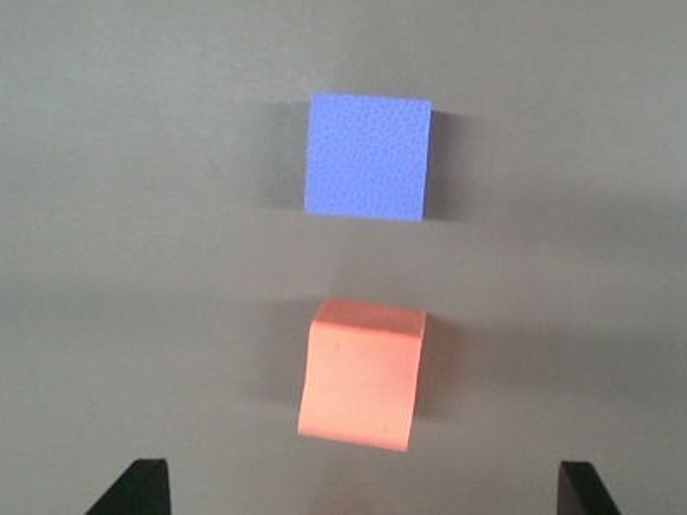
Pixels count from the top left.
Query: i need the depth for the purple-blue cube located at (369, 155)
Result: 328 millimeters
